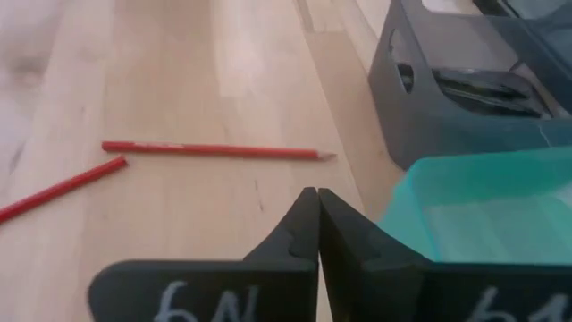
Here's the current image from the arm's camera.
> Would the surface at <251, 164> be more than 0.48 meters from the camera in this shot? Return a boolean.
False
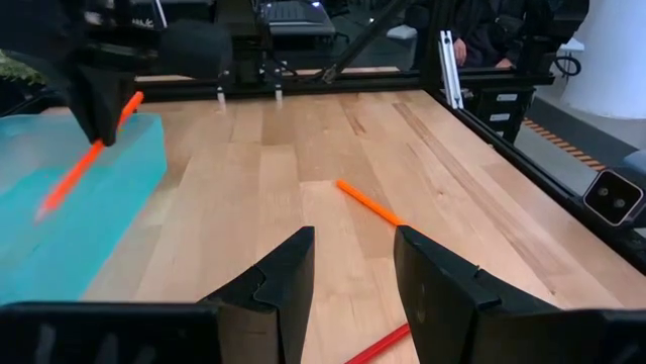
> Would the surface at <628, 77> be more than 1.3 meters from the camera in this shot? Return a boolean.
True
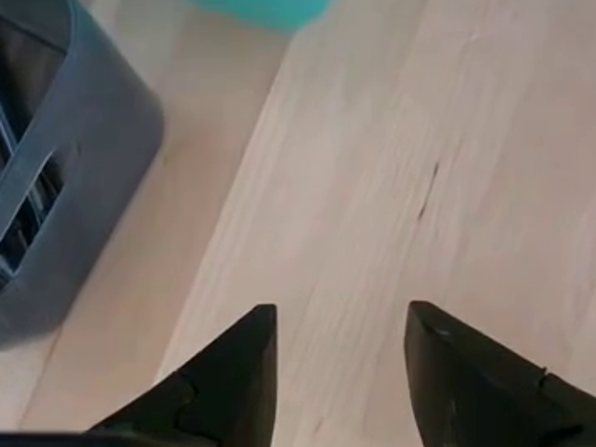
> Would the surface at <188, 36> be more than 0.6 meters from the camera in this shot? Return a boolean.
False
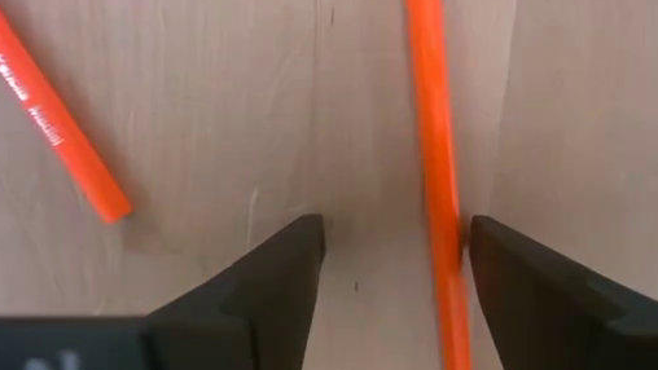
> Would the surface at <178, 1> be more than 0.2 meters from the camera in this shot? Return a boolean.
False
